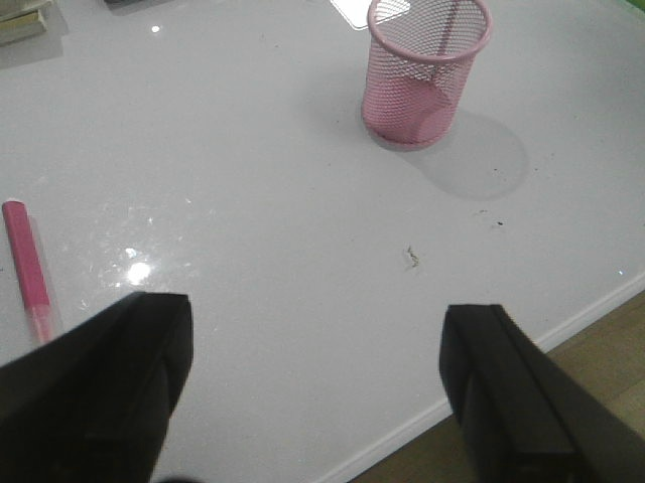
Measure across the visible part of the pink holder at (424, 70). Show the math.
Real span ≈ 7.6 cm
Edge pixels: (367, 69), (467, 75)
Span in pixels = √((467 - 367)² + (75 - 69)²) = 100 px
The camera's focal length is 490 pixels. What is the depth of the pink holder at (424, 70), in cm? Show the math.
Distance from the camera = focal length · real span / span in pixels = 490 · 7.6 / 100 = 37.2 cm
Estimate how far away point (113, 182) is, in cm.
40.0
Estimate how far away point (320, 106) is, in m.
0.45
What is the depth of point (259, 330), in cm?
33.8
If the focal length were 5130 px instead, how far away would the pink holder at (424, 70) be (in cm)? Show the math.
Distance from the camera = focal length · real span / span in pixels = 5130 · 7.6 / 100 = 389.9 cm
